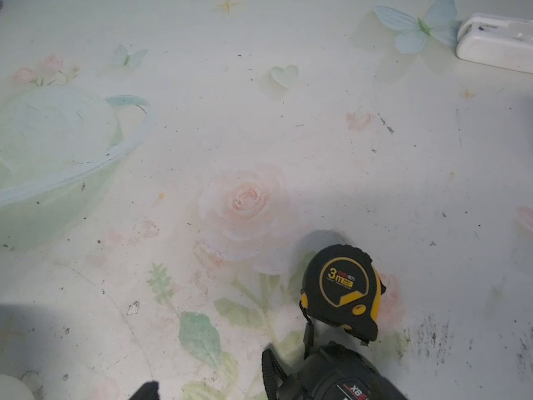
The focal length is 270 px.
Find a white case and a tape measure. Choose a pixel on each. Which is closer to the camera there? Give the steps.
White case: pixel (506, 42), depth ~ 29.9 cm
Tape measure: pixel (343, 288), depth ~ 21.4 cm
Comparison: 21.4 < 29.9
Answer: tape measure
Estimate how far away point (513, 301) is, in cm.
24.2
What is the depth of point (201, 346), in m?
0.236
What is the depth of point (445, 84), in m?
0.317
